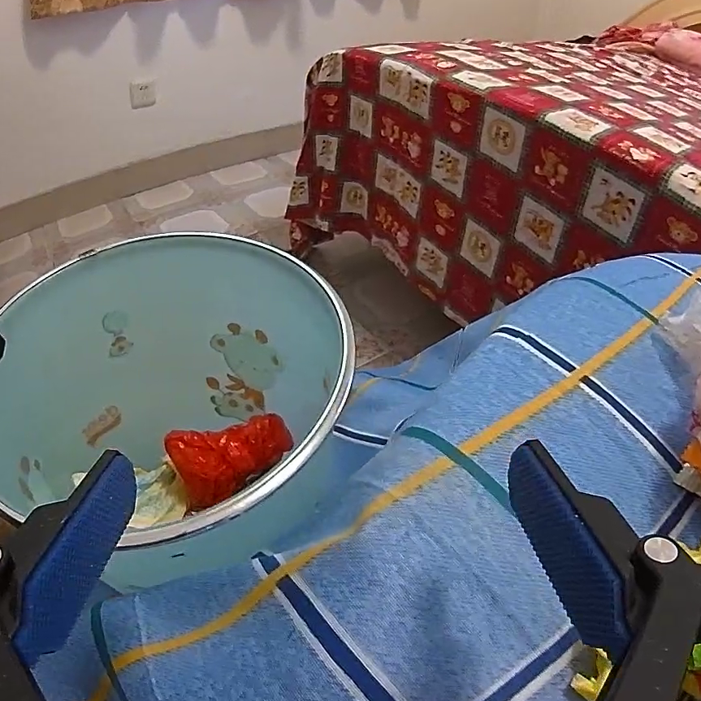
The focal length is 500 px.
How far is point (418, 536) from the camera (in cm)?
14.8
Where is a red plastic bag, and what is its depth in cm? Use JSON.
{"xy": [212, 461], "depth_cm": 33.0}
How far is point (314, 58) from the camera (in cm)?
179.0
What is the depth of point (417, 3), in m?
1.871
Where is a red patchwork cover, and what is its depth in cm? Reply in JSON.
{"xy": [496, 168], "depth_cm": 70.2}
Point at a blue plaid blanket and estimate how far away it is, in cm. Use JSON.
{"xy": [370, 677], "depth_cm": 11.4}
